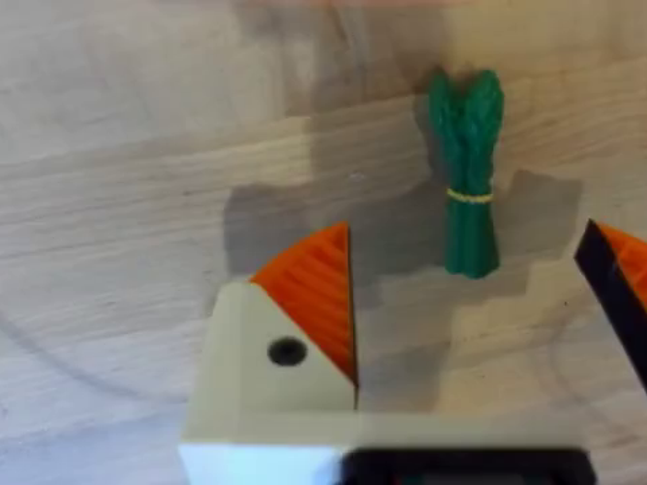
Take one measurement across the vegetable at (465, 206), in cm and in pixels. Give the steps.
Physical span ≈ 9.3 cm
Edge pixels: (465, 81), (465, 275)
Apparent span = 275 - 81 = 194 px
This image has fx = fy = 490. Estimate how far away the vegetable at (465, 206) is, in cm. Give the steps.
Depth = focal length * physical span / apparent span = 490 * 9.3 / 194 = 23.5 cm
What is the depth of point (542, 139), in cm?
24.5
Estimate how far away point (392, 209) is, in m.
0.246
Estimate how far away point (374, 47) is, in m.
0.215
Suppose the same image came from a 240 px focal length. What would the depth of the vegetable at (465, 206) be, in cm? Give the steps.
Depth = focal length * physical span / apparent span = 240 * 9.3 / 194 = 11.5 cm
